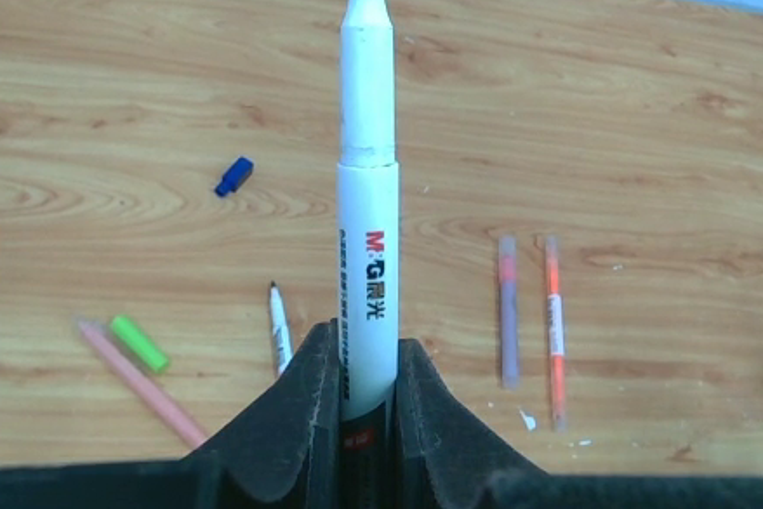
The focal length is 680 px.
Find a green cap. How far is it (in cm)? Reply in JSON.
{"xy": [129, 334], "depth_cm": 41.0}
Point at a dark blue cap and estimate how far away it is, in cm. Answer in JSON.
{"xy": [233, 178], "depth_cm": 48.1}
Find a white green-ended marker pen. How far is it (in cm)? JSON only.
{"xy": [369, 164], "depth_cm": 10.3}
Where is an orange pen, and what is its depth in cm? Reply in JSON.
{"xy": [550, 242], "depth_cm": 53.4}
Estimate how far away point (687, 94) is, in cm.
67.0
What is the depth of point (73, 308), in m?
0.422
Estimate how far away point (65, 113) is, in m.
0.487
